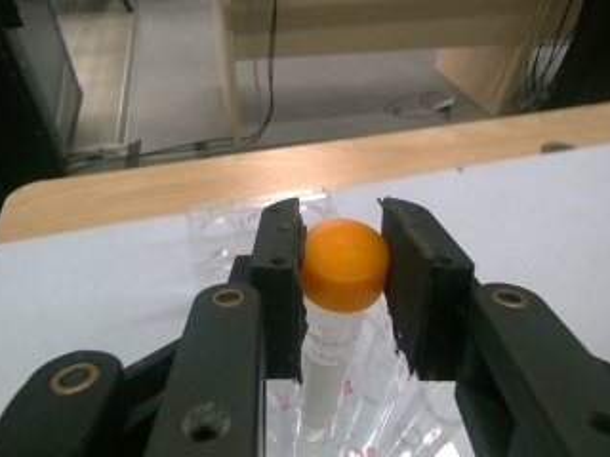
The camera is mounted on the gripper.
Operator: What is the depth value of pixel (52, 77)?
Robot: Looks like 136.5 cm.
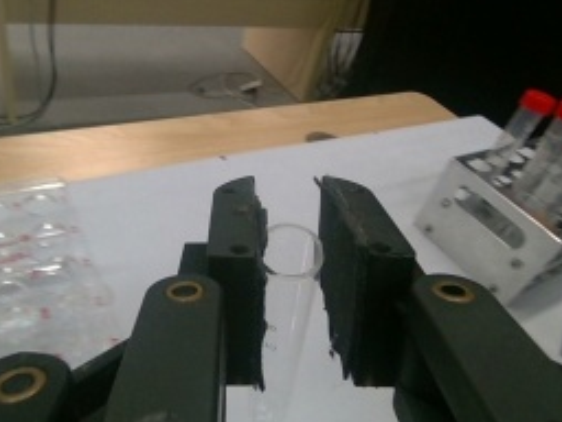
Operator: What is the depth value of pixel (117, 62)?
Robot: Looks like 194.2 cm.
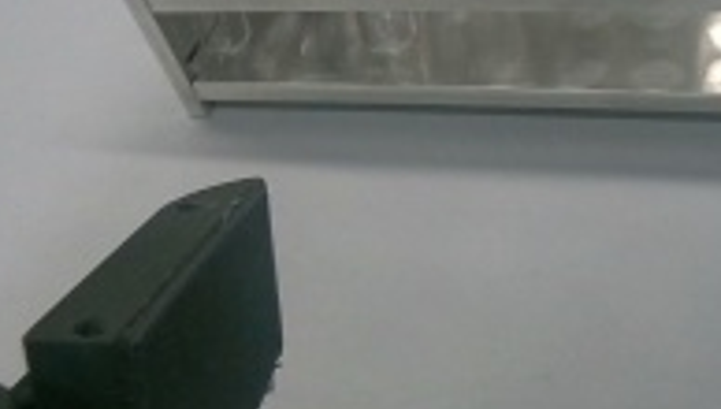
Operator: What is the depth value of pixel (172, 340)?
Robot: Looks like 7.8 cm.
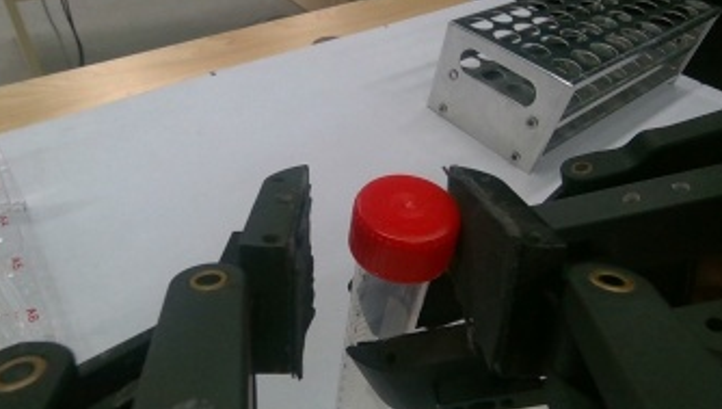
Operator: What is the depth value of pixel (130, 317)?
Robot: Looks like 22.5 cm.
